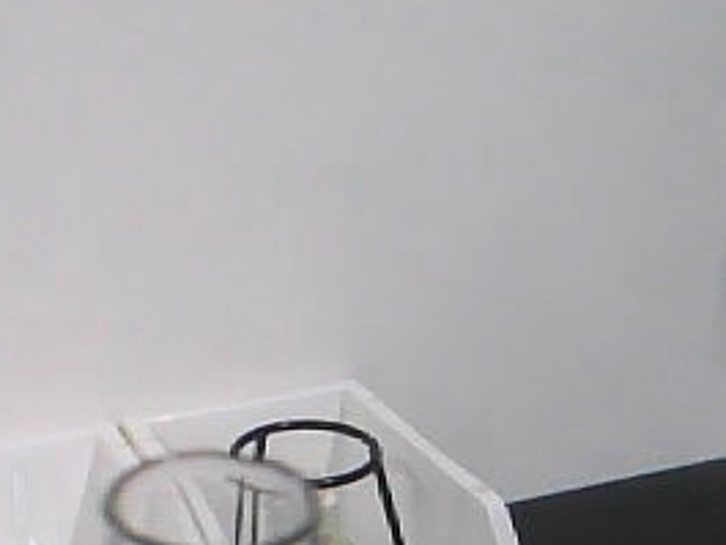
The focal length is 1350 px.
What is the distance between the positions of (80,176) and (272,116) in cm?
11.9

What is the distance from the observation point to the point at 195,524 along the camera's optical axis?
0.109 metres

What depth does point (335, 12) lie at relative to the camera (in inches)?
31.23

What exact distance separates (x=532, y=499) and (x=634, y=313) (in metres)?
0.145

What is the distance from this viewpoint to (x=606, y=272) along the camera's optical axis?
928 mm

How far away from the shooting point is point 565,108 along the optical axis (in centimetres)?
87.9

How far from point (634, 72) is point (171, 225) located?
31.7cm

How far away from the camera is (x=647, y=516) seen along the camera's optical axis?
92.7 cm

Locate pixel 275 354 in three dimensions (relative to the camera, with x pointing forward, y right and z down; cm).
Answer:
(83.7, -5.4, 5.1)

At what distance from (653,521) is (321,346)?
256mm

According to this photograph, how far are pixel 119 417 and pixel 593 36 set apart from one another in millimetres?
376

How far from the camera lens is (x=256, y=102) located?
78.7 centimetres

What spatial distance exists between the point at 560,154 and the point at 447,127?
85 millimetres

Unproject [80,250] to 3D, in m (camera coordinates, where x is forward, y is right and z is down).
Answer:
(0.763, -0.161, -0.013)

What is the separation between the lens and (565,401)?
3.098 feet

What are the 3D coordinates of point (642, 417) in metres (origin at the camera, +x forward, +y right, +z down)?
(0.976, 0.194, 0.103)

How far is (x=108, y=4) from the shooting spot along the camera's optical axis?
73.4cm

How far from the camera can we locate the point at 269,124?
2.604 feet

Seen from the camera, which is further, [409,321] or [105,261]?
[409,321]

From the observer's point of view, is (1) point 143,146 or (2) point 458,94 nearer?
(1) point 143,146
